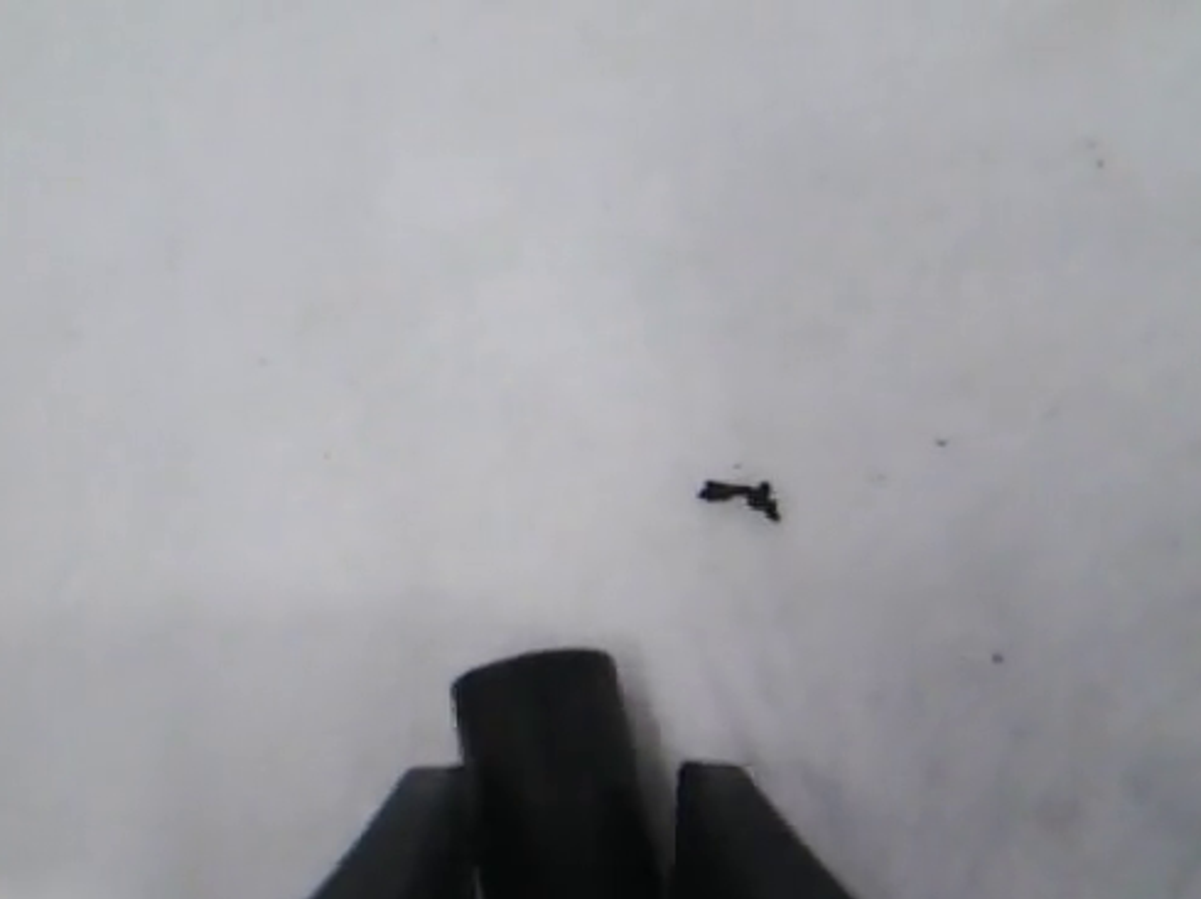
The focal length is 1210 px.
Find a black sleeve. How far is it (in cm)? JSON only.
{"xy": [548, 728], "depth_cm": 10.9}
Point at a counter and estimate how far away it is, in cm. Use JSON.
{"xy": [509, 295], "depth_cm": 14.9}
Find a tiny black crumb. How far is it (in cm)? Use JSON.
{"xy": [745, 494], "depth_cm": 13.2}
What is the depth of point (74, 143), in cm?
17.7
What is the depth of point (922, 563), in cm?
12.5
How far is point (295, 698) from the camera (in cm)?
14.2
